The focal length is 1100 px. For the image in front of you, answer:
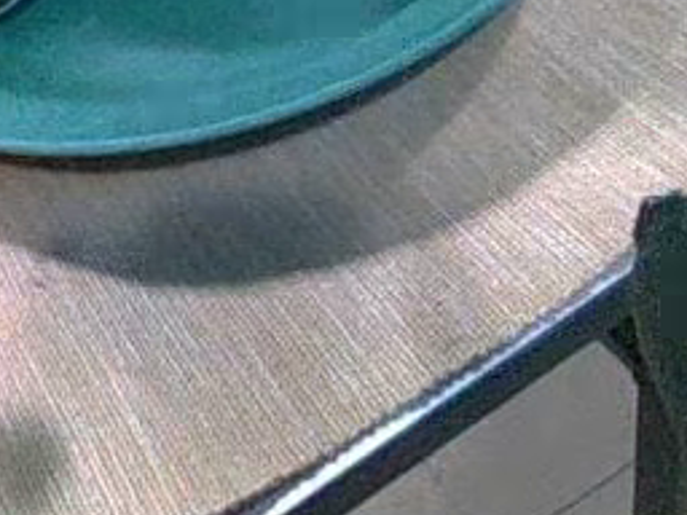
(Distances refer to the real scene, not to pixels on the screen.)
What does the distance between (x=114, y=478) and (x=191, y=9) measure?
4.60 inches

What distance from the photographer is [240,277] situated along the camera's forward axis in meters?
0.229

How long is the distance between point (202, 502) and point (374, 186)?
0.244 ft

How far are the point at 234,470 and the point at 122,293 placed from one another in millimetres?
47

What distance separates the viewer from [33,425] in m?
0.219

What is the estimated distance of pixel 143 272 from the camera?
0.767 ft

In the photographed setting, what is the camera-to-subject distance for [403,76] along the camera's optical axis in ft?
0.819

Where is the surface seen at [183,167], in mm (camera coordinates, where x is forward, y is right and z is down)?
(246, -36, -20)

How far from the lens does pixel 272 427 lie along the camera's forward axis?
211mm

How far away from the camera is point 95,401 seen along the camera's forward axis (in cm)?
21.9

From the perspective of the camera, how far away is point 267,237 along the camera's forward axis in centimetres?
23.3

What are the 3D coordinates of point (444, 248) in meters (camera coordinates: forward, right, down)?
(0.226, 0.019, -0.002)

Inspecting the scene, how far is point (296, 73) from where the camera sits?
0.227m

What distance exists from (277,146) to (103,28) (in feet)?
0.190

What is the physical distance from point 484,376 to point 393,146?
0.056 m

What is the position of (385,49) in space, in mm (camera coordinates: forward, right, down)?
(219, 8, -41)

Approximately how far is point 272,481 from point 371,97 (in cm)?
9.0

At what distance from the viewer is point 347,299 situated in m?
0.223
